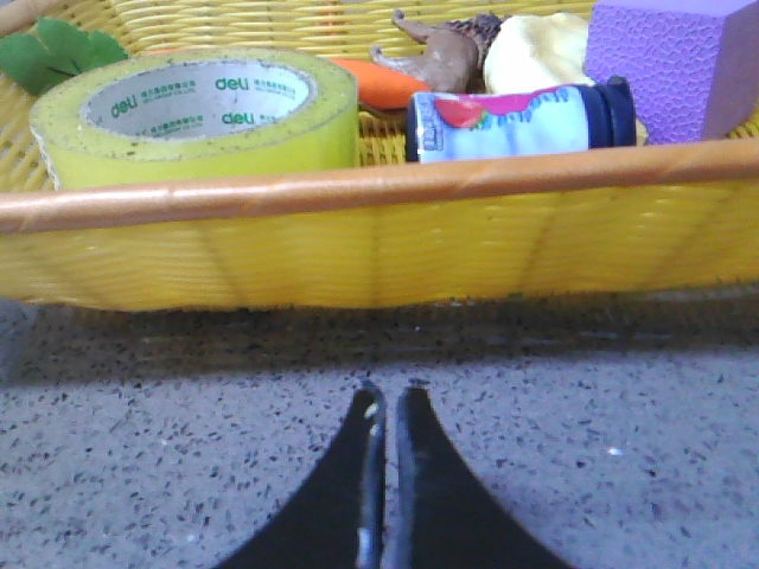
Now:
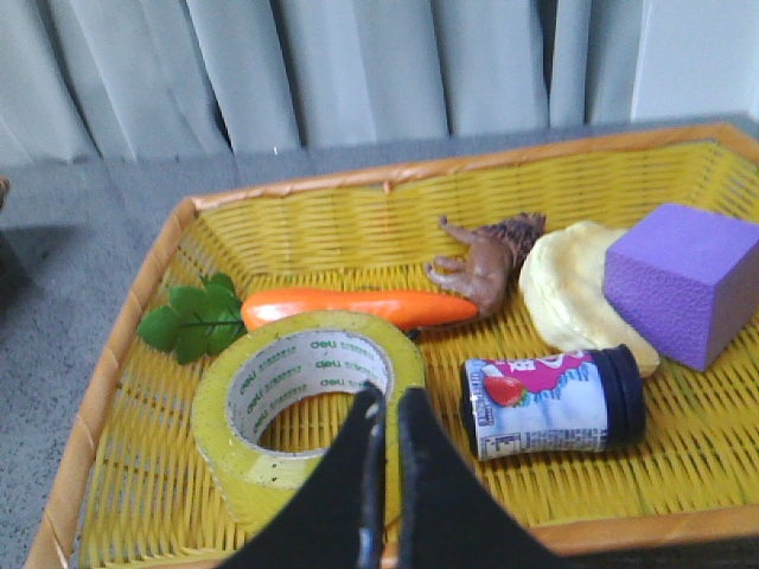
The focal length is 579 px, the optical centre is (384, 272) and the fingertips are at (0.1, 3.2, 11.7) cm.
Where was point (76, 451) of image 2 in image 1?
out of view
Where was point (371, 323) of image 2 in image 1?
[296, 57]
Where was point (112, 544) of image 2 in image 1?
out of view
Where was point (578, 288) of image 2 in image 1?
[555, 61]
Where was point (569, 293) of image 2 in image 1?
[545, 62]
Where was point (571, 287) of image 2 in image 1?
[547, 59]
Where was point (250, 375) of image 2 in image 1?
[129, 99]
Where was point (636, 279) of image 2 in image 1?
[626, 37]
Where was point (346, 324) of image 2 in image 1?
[263, 56]
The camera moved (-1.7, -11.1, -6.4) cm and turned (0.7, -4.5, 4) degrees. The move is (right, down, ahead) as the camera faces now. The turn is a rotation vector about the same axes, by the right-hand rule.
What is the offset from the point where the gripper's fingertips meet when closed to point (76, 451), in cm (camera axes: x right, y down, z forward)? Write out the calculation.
In image 1: out of view, so can't triangulate
Depth by eye ≈ 25.7 cm
Right of the camera ≈ -13.5 cm
Down from the camera ≈ 7.8 cm
From the fingertips = (right, down, depth) − fingertips = (-13.5, 7.8, 25.7) − (0.1, 3.2, 11.7) = (-13.6, 4.6, 14.0) cm
Would the fingertips close on that exact spot? no
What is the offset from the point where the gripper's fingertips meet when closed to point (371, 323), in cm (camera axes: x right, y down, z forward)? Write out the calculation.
In image 1: (296, 57)
Lens distortion: small
With the camera's turn undone = (296, 57) rotated by (-0.7, 4.5, -4) degrees = (328, 72)
Shift in y = 72 − 323 = -251 px
Pixels from centre = 72 − 272 = -200 px
Depth = (focal length × move down − pixels from centre × move ahead) ÷ shift = (579 × (-11.1) − (-200) × (-6.4)) ÷ (-251) = (-6426.9 − 1280) ÷ (-251) = -7706.9 ÷ (-251) = 30.7 cm
Right of the camera = (x − centre x) × depth ÷ focal length = (371 − 384) × 30.7 ÷ 579 = -0.7 cm
Down from the camera = (y − centre y) × depth ÷ focal length = (323 − 272) × 30.7 ÷ 579 = 2.7 cm
From the fingertips = (right, down, depth) − fingertips = (-0.7, 2.7, 30.7) − (0.1, 3.2, 11.7) = (-0.8, -0.5, 19.0) cm
Would the fingertips close on that exact spot? no
